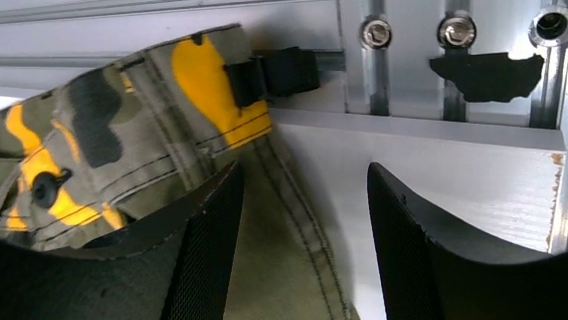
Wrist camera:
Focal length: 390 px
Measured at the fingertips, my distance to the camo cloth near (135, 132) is 6 centimetres.
